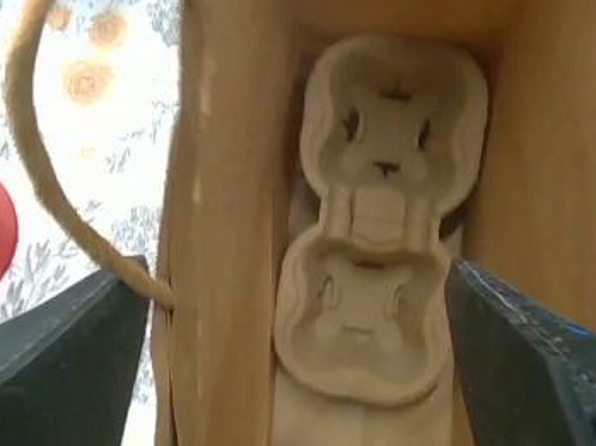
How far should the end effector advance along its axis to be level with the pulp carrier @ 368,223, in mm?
167
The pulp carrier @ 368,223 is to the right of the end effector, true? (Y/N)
Y
